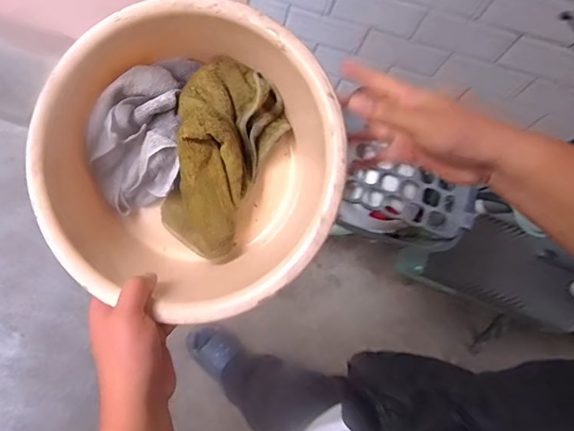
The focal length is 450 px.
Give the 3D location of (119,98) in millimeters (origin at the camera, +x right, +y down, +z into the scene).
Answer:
(-180, -126, 452)

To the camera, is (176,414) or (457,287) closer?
(176,414)

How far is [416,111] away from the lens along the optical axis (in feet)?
1.332

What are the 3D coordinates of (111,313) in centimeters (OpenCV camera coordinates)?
(-15.4, 8.5, 38.5)

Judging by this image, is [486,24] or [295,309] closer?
[486,24]

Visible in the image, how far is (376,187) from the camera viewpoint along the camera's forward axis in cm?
106.3

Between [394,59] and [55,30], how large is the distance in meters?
1.359

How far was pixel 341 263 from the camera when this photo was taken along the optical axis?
170.5 centimetres

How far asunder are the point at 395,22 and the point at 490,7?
0.647 ft

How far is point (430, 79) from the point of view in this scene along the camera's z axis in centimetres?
126.7

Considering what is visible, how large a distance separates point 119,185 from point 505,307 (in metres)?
1.341

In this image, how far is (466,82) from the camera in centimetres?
126.2

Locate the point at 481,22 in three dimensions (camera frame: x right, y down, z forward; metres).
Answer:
(0.442, -0.452, 1.092)

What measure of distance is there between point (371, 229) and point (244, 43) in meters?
0.734

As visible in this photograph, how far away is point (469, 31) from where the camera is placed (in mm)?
1123

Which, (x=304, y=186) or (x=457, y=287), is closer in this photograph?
(x=304, y=186)

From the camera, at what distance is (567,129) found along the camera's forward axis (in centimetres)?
134.6

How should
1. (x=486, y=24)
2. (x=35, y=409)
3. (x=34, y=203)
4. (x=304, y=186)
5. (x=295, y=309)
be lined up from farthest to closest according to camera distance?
(x=295, y=309) → (x=35, y=409) → (x=486, y=24) → (x=304, y=186) → (x=34, y=203)

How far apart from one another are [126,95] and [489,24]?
955 millimetres

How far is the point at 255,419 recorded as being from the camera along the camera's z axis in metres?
1.120

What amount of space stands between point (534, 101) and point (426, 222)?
1.674 feet

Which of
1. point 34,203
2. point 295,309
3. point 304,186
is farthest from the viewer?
point 295,309

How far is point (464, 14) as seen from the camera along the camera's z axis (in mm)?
1078
